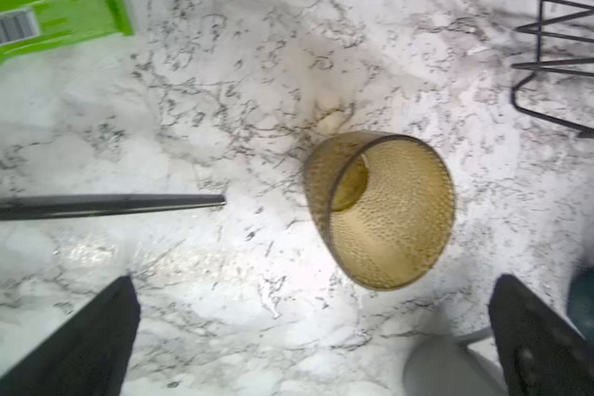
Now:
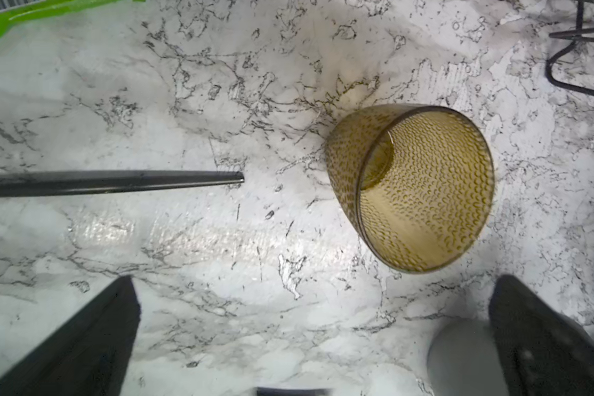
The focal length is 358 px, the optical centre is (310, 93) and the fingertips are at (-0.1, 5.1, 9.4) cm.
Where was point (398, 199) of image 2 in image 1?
[371, 220]
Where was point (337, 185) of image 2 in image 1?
[312, 207]
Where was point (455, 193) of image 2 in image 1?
[422, 215]
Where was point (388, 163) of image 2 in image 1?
[364, 185]
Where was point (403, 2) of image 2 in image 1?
[376, 35]
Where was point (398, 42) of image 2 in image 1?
[372, 72]
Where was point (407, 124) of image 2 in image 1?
[379, 149]
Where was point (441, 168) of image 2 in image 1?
[410, 191]
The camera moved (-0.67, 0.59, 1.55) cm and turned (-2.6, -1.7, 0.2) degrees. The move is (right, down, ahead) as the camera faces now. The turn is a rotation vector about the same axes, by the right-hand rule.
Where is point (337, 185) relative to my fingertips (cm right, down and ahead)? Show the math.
Match in image 1: (312, 207)
Lens distortion: small
Corrected for the turn = (312, 207) rotated by (2.6, 1.7, -0.2) degrees = (323, 189)
Disparity in x = 323 − 337 = -14 px
Pixels from centre = 323 − 310 = 13 px
Depth = (focal length × move right − pixels from centre × move ahead) ÷ disparity = (358 × (-0.67) − 13 × 1.55) ÷ (-14) = (-239.86 − 20.15) ÷ (-14) = -260.01 ÷ (-14) = 18.6 cm
Right of the camera ≈ 1.4 cm
Down from the camera ≈ 4.4 cm
From the fingertips = (right, down, depth) − fingertips = (1.4, 4.4, 18.6) − (-0.1, 5.1, 9.4) = (1.5, -0.7, 9.2) cm
Is that point where the fingertips would close? no
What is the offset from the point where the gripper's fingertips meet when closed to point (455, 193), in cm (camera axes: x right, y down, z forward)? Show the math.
Match in image 1: (422, 215)
Lens distortion: small
Corrected for the turn = (422, 215) rotated by (2.6, 1.7, -0.2) degrees = (432, 198)
Disparity in x = 432 − 455 = -23 px
Pixels from centre = 432 − 310 = 122 px
Depth = (focal length × move right − pixels from centre × move ahead) ÷ disparity = (358 × (-0.67) − 122 × 1.55) ÷ (-23) = (-239.86 − 189.1) ÷ (-23) = -428.96 ÷ (-23) = 18.7 cm
Right of the camera ≈ 7.5 cm
Down from the camera ≈ 4.9 cm
From the fingertips = (right, down, depth) − fingertips = (7.5, 4.9, 18.7) − (-0.1, 5.1, 9.4) = (7.6, -0.2, 9.3) cm
Is that point where the fingertips would close? no
